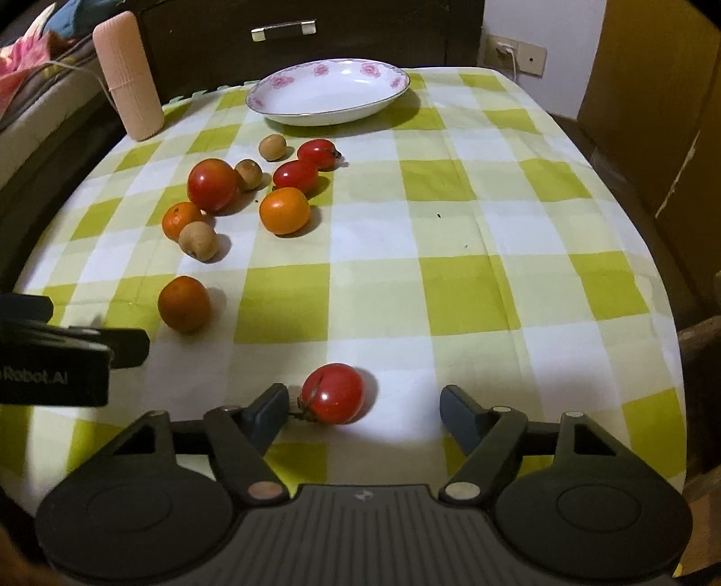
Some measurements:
the small red tomato at (334, 393) width estimate: 3 cm
depth reading for the green-and-white checked tablecloth at (451, 253): 21 cm
